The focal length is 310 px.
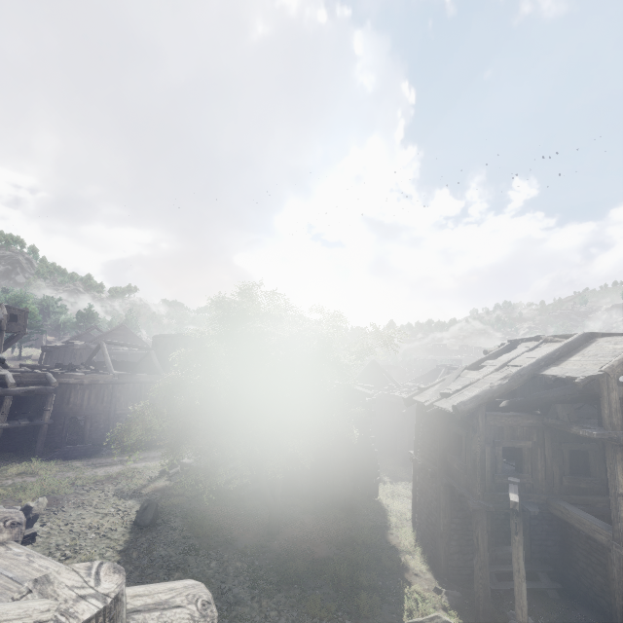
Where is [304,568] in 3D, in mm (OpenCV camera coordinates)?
(-281, 9862, 11977)

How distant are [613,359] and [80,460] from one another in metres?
28.7

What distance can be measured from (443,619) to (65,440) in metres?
28.0

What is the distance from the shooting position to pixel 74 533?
12.6 meters

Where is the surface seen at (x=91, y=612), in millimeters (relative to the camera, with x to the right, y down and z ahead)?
(-1095, 1503, 1554)

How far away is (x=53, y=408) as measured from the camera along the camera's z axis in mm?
24188

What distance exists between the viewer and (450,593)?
10.9 metres

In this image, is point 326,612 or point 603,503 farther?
point 603,503

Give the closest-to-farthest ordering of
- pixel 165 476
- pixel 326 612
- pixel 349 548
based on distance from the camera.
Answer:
pixel 326 612 → pixel 349 548 → pixel 165 476

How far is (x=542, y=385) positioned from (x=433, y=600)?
1122 cm

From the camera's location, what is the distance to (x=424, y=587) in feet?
38.1

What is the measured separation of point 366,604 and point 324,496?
8.67 metres

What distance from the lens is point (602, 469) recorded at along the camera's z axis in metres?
11.0

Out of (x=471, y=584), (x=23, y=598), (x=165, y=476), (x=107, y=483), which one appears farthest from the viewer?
(x=165, y=476)

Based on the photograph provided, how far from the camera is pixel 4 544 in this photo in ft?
9.33

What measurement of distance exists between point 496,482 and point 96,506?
17.6 m

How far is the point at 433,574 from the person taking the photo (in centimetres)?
1240

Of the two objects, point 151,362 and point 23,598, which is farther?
point 151,362

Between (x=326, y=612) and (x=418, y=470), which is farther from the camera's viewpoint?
(x=418, y=470)

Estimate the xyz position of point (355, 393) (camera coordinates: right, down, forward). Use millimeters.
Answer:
(2584, 4799, 18172)

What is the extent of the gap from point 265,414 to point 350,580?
672 centimetres

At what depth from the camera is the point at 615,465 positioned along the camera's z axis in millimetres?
8672

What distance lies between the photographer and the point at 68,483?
1741 cm
